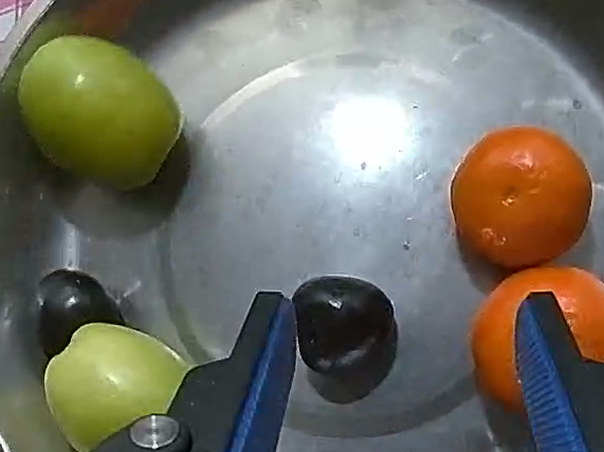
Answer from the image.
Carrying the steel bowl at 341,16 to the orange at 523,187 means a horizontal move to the right in the frame.
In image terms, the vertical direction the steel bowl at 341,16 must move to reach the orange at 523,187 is down.
